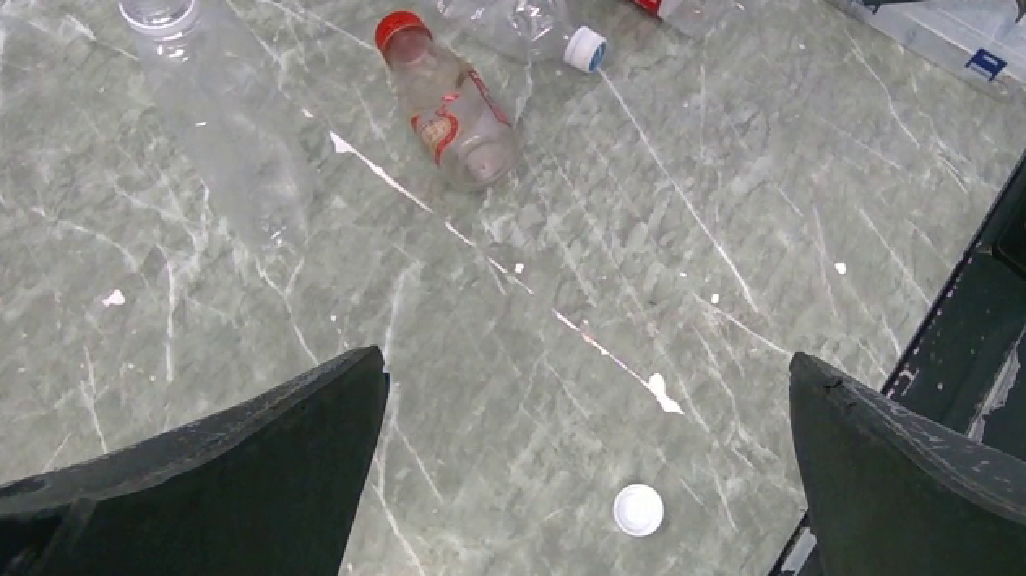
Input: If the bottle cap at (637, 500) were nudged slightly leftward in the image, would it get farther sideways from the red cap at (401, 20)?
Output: No
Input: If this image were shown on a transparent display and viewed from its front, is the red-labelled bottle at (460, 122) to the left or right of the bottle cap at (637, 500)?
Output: Left
